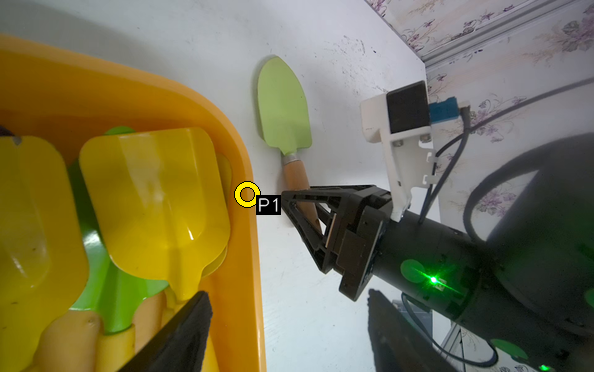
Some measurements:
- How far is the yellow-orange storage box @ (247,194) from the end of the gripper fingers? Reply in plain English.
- 66 millimetres.
